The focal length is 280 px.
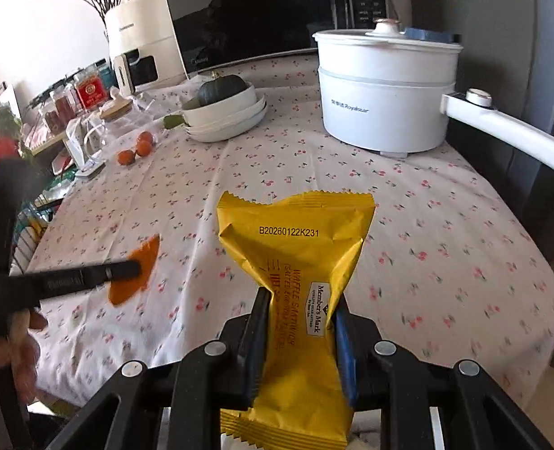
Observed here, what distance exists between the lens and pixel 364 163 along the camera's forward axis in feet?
1.23

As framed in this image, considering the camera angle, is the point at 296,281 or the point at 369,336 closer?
the point at 369,336

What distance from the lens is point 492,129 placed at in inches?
10.29

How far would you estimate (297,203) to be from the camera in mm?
114

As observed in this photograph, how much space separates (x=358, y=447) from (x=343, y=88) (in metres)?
0.40

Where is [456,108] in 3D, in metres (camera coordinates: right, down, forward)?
(0.239, -0.160, 0.294)

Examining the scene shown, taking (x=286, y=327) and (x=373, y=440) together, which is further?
(x=373, y=440)

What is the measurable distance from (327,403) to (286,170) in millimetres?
340

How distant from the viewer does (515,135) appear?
0.24 meters

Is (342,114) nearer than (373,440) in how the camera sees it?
No

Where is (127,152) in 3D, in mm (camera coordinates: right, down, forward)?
(-325, -155, 523)

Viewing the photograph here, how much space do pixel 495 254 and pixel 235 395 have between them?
0.931ft

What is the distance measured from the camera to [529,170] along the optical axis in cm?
31.0

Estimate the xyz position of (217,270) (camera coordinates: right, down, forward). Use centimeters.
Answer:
(-5.9, 4.5, 26.9)

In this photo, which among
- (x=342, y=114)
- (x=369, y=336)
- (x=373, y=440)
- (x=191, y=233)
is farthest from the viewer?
(x=342, y=114)

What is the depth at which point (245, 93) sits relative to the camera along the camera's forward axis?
1.535ft

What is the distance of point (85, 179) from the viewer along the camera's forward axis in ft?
1.78

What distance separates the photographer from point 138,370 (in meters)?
0.07

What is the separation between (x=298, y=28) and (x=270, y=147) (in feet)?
0.93

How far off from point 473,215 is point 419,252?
0.327ft

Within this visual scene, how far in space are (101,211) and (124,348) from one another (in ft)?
0.96

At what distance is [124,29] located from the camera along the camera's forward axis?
19.80 inches

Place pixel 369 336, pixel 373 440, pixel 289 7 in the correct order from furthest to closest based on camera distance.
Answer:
1. pixel 289 7
2. pixel 373 440
3. pixel 369 336
